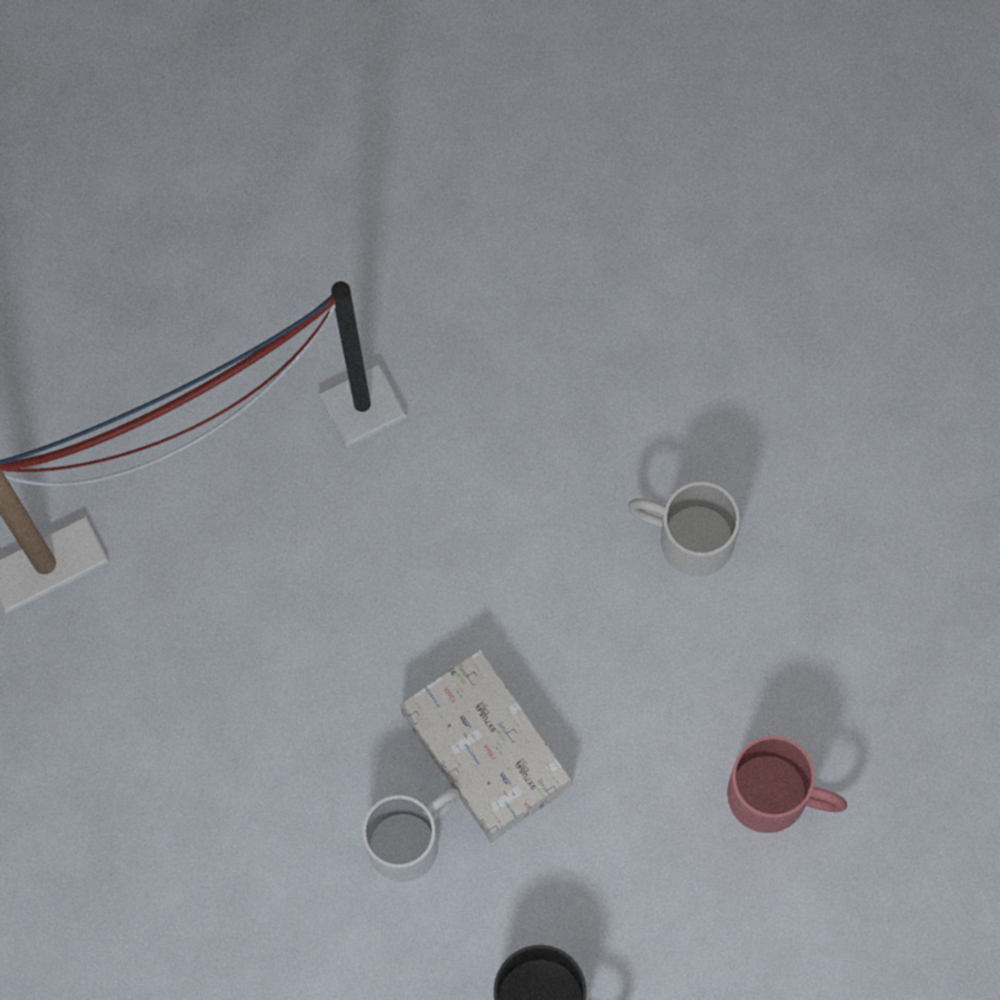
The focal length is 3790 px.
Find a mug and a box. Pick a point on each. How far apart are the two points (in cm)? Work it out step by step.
Mug: pixel (405, 834), depth ~ 364.6 cm
Box: pixel (485, 746), depth ~ 361.0 cm
Difference in the image plane ~ 11.6 cm
Depth difference = 364.6 - 361.0 = 3.6 cm
Straight-line distance = sqrt(difference in the image plane**2 + depth difference**2) = sqrt(11.6**2 + 3.6**2) = 12.1 cm
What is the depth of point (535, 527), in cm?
371.6
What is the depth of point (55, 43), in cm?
383.4
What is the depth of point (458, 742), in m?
3.611
